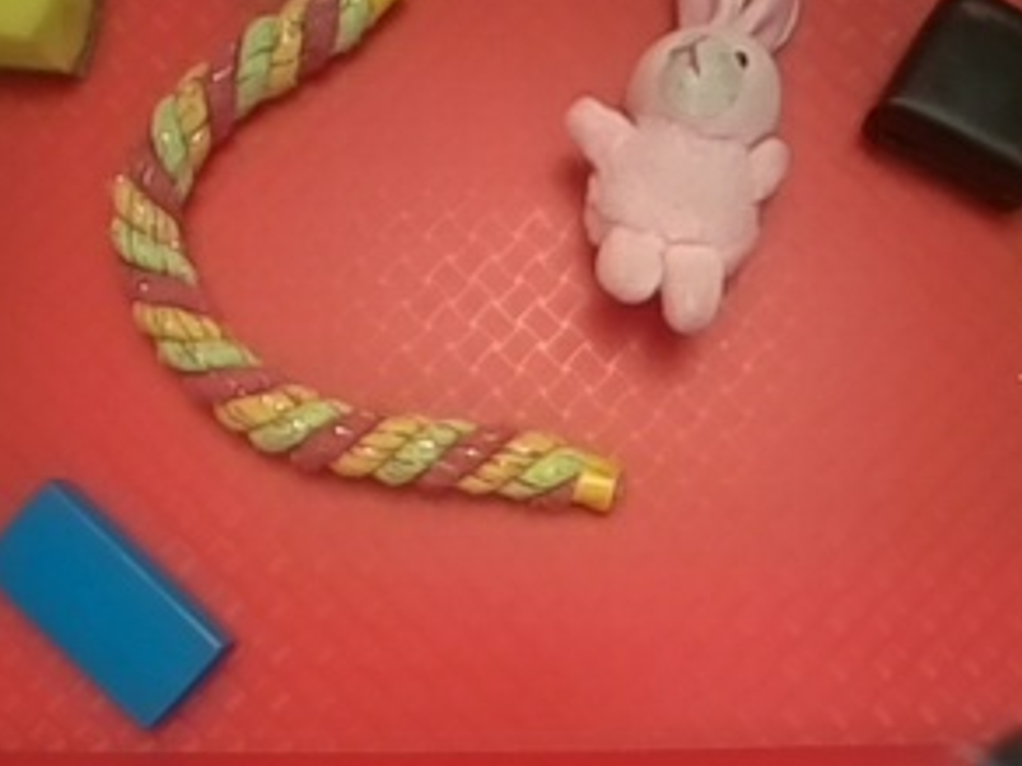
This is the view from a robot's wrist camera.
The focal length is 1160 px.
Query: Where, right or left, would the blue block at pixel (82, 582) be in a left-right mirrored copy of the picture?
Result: right
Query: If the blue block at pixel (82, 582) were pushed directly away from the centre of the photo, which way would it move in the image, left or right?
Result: left
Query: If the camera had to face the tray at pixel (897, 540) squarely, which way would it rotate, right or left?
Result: right
